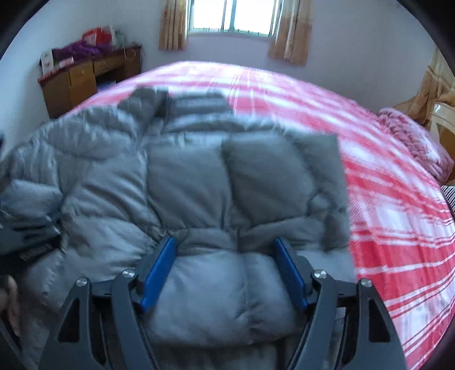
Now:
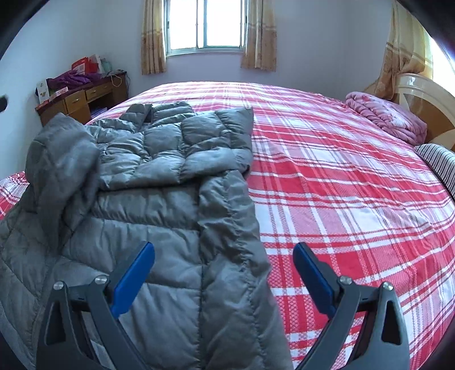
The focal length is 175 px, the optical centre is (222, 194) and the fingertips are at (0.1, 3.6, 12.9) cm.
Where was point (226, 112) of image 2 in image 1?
[308, 143]
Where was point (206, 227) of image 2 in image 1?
out of view
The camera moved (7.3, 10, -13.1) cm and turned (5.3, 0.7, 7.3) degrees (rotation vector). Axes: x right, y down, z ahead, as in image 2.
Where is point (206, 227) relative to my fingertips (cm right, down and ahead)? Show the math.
Match in image 1: out of view, so can't triangulate
Depth by eye: about 15.0 cm
Right of the camera = (x - centre x) * depth / focal length = (206 - 222) * 15.0 / 175 = -1.4 cm
Down from the camera = (y - centre y) * depth / focal length = (227 - 194) * 15.0 / 175 = 2.8 cm
Offset = (right, down, depth) - fingertips = (-1.4, 2.8, 15.0) - (0.1, 3.6, 12.9) = (-1.5, -0.8, 2.1) cm
If I closed now, would that point be between the fingertips? no
